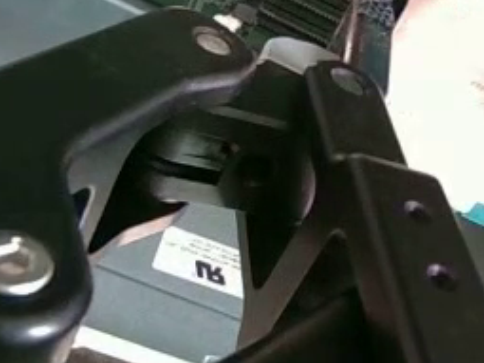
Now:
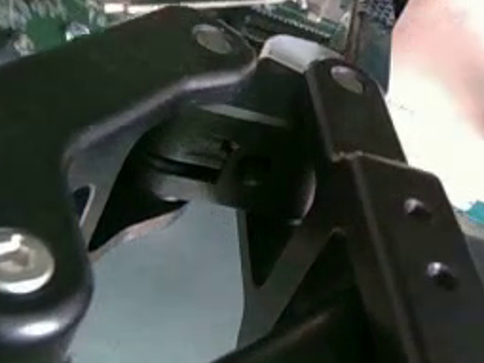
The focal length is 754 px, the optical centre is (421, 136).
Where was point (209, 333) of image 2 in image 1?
hidden
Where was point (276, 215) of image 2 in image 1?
on the gripper
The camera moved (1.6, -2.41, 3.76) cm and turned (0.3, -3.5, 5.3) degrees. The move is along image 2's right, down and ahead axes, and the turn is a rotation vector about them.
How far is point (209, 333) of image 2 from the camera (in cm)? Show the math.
Match in image 1: hidden, so can't triangulate
Estimated depth ~ 19.4 cm
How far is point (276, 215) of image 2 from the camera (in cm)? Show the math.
Match in image 1: it moves with the camera, so can't triangulate
Estimated depth ~ 11.2 cm
